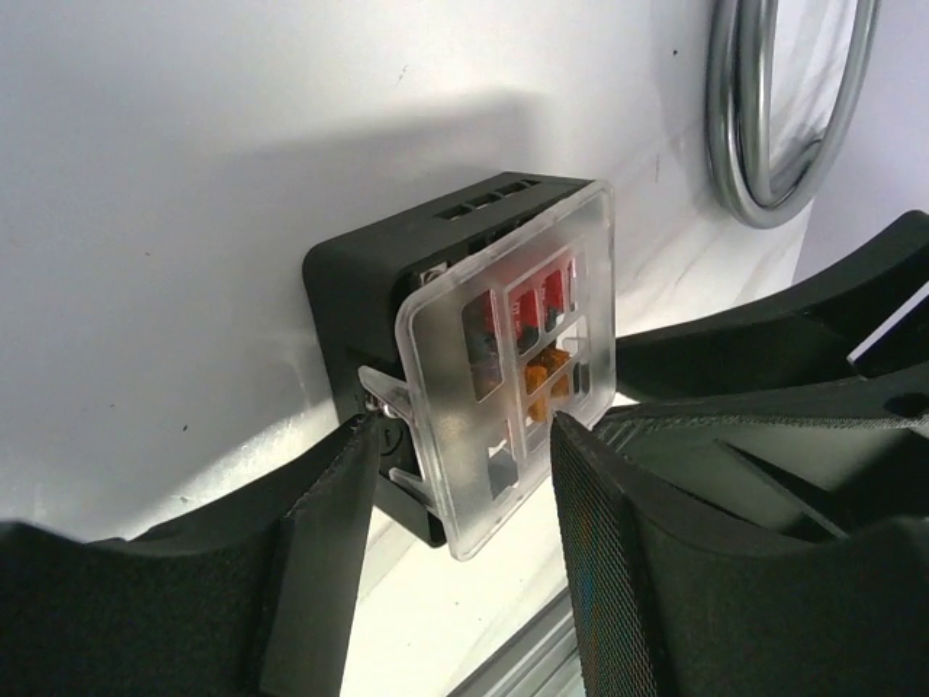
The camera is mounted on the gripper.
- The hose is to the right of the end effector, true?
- yes
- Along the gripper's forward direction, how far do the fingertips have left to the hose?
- roughly 201 mm
